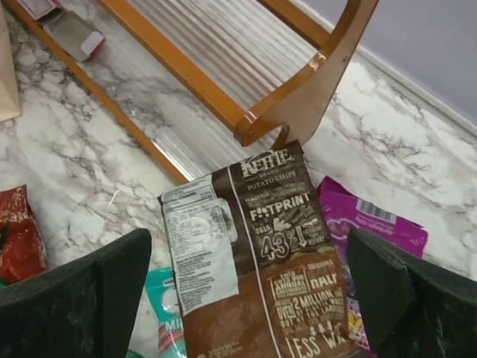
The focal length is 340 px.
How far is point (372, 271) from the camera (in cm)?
11.5
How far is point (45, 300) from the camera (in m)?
0.075
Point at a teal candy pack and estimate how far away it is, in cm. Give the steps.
Position in the image: (160, 281)
Edges: (158, 332), (182, 328)
Size in the image = sqrt((182 - 158)^2 + (332 - 328)^2) = 24 px
Real size: about 2.4 cm
Distance = focal length * real size / size in the image = 340 * 2.4 / 24 = 34.0 cm
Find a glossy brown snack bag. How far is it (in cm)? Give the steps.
Position in the image: (261, 288)
Edges: (182, 321), (341, 265)
Size in the image = sqrt((341 - 182)^2 + (321 - 265)^2) = 169 px
Real size: about 16.2 cm
Distance = focal length * real size / size in the image = 340 * 16.2 / 169 = 32.6 cm
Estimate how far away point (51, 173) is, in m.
0.407
